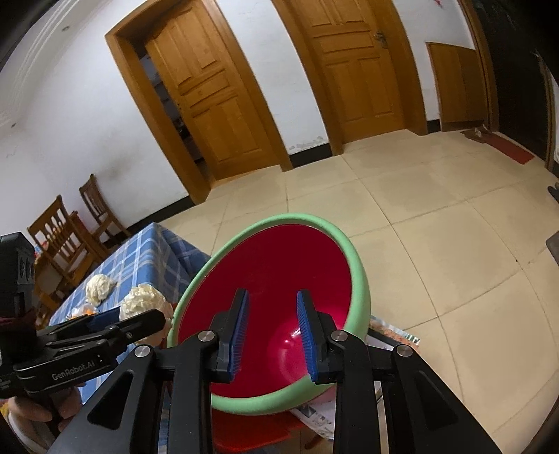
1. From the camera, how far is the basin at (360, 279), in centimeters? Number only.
17.6
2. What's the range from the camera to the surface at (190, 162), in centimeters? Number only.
186.5
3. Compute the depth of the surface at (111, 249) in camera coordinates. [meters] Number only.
2.186
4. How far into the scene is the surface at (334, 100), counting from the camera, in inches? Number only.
60.0
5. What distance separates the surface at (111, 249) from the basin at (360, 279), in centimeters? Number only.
295.7
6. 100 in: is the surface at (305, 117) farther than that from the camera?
No
